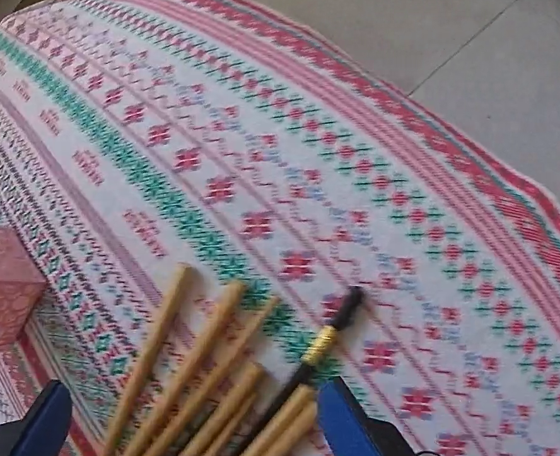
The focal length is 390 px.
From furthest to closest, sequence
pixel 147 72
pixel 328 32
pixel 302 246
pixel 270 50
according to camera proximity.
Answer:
1. pixel 328 32
2. pixel 147 72
3. pixel 270 50
4. pixel 302 246

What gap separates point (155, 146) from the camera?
0.728ft

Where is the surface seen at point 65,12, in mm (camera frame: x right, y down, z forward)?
(-184, -214, 286)

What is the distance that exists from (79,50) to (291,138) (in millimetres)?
211

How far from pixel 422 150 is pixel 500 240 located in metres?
0.055

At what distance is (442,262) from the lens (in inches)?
6.45

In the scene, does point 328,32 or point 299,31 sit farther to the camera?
point 328,32

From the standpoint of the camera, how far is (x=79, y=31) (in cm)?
27.9

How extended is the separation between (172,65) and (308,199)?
128mm

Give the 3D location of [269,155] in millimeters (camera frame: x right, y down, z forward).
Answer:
(-5, -37, 198)

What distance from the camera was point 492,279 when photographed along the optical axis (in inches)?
6.11

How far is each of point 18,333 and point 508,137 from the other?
537mm

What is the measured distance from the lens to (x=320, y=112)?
193mm

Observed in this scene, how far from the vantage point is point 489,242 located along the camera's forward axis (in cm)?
15.8

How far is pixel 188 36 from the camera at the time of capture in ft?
0.753

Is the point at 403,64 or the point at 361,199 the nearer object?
the point at 361,199

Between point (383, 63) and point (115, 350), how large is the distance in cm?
45.0

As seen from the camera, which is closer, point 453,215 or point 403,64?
point 453,215

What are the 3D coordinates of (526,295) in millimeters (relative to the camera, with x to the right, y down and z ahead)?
(114, 25, 149)

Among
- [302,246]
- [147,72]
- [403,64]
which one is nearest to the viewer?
[302,246]

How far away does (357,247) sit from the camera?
17.7 centimetres

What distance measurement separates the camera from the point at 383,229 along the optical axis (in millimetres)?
175

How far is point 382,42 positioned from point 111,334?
18.61 inches
